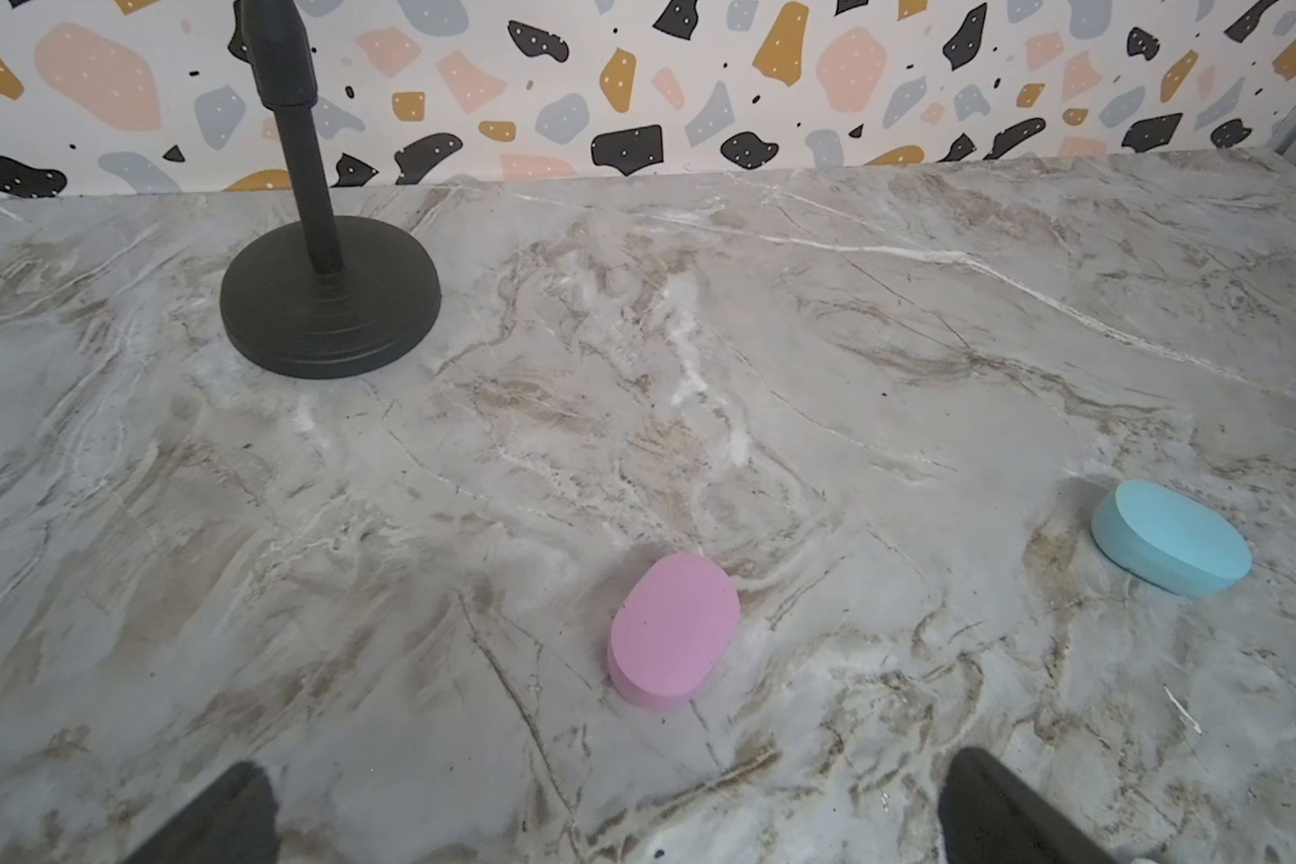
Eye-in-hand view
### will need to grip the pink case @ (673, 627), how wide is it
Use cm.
Just about 4.0 cm.

